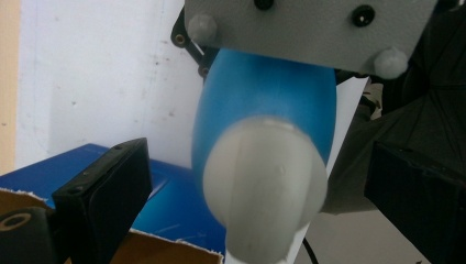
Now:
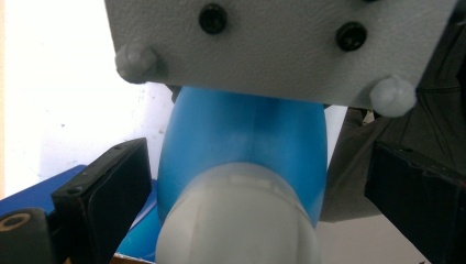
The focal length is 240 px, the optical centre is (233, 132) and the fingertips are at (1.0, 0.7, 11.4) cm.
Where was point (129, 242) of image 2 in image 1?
[138, 219]
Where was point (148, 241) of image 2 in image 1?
[161, 215]
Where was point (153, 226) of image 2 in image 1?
[166, 201]
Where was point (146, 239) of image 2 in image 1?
[159, 213]
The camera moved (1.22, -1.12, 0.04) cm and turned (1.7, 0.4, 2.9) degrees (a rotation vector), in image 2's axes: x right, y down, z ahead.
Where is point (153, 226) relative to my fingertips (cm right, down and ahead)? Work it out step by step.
Same point in image 1: (166, 201)
Lens distortion: small, but the shift is too small to rely on once the turn is undone
Depth ≈ 26.9 cm
Right of the camera = (x − centre x) × depth / focal length = (153 − 233) × 26.9 / 240 = -9.0 cm
Down from the camera = (y − centre y) × depth / focal length = (226 − 132) × 26.9 / 240 = 10.5 cm
From the fingertips = (right, down, depth) − fingertips = (-9.0, 10.5, 26.9) − (1.0, 0.7, 11.4) = (-10.0, 9.8, 15.5) cm
Between the fingers? no
